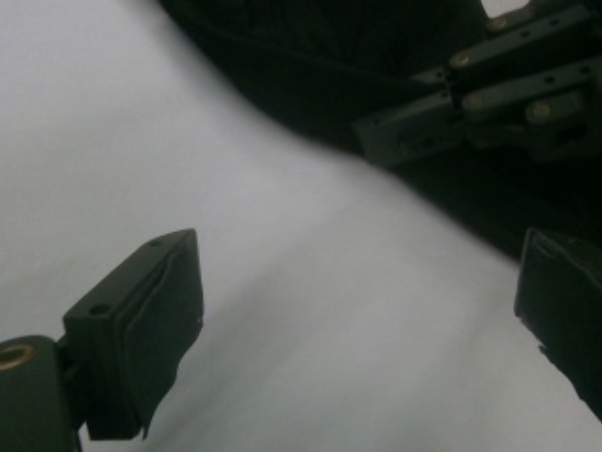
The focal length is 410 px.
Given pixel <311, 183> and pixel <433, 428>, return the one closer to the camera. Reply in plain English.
The closer one is pixel <433, 428>.
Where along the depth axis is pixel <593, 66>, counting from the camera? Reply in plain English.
Around 12.6 cm.
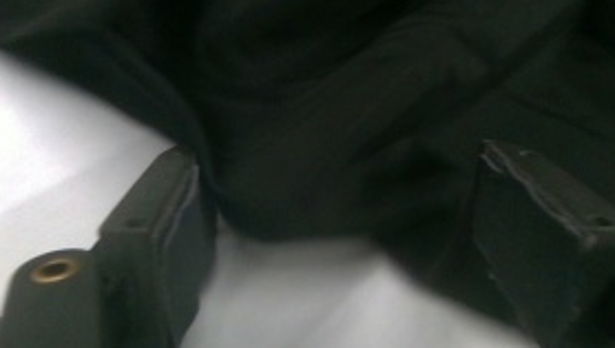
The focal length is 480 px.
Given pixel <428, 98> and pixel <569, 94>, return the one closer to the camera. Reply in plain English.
The closer one is pixel <428, 98>.
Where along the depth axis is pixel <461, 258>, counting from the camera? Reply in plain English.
Around 10.5 cm.
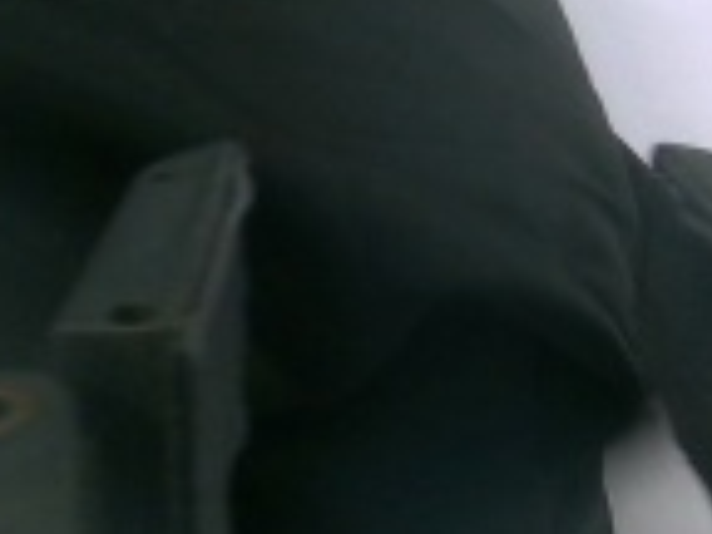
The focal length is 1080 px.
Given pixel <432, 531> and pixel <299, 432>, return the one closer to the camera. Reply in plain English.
The closer one is pixel <299, 432>.
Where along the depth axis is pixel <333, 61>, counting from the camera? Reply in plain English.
Around 11.6 cm.
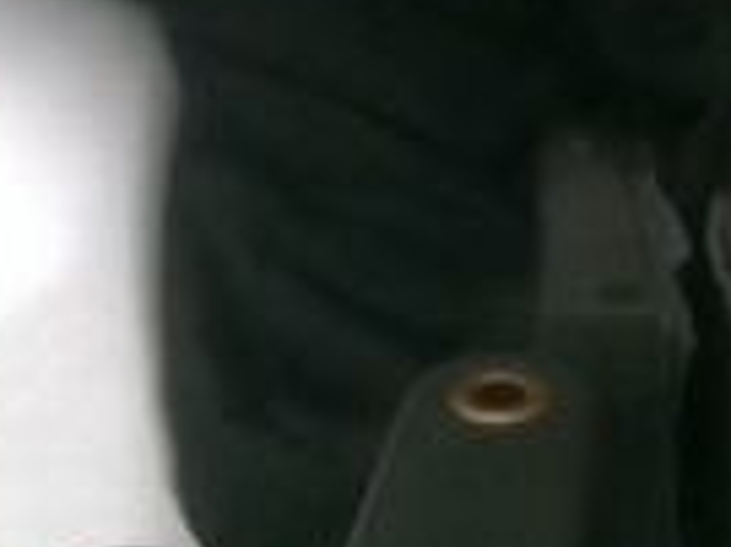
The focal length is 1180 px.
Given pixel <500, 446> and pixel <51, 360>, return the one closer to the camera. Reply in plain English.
The closer one is pixel <500, 446>.
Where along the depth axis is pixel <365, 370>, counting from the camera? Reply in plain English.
Around 9.3 cm.
